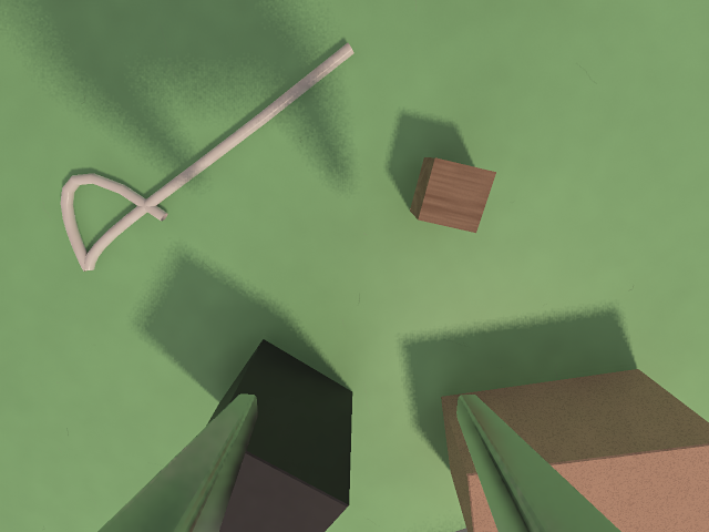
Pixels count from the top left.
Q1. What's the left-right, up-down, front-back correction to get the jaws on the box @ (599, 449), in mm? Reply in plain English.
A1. It's 142 mm right, 66 mm down and 44 mm forward.

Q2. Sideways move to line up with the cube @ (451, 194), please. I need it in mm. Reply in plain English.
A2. Estimate: 52 mm right.

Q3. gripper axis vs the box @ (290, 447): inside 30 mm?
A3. no

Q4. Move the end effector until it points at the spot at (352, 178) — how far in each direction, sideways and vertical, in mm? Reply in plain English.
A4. 2 mm left and 84 mm up to line up with the spot at (352, 178).

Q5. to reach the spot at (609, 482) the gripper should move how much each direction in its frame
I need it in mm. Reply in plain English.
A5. 148 mm right, 84 mm down and 39 mm forward in the gripper frame.

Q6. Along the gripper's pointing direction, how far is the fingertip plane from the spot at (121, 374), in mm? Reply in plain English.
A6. The spot at (121, 374) is 115 mm ahead.

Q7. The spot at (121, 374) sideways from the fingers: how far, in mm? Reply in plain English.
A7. 180 mm left, roughly.

